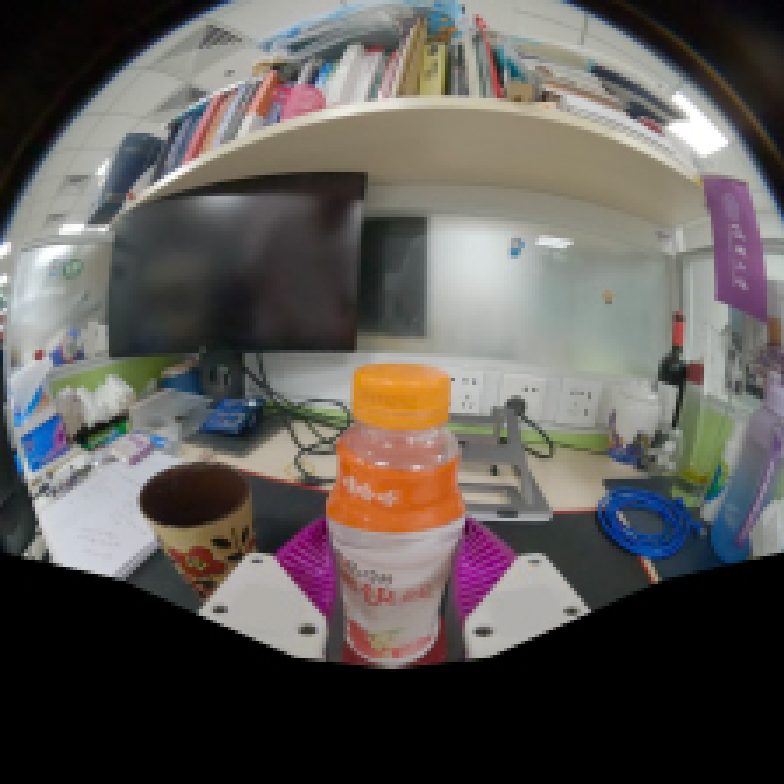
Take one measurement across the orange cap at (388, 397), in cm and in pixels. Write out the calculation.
True span ~ 3.0 cm
Opposite edges: (355, 397), (449, 397)
Span in pixels = 449 - 355 = 94 px
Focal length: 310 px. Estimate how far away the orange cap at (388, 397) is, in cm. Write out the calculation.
Depth = focal length * true span / span in pixels = 310 * 3.0 / 94 = 9.9 cm
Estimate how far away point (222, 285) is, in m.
0.451
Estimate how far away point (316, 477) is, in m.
0.384
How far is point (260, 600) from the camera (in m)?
0.067
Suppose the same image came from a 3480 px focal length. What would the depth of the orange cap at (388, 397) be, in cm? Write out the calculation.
Depth = focal length * true span / span in pixels = 3480 * 3.0 / 94 = 111.1 cm
